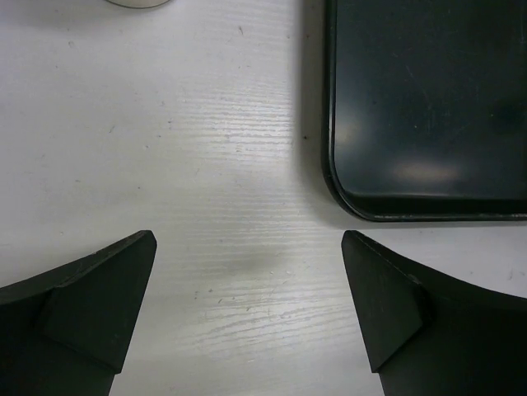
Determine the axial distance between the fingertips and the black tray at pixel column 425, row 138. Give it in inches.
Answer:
3.8
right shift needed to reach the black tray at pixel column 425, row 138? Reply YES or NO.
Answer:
YES
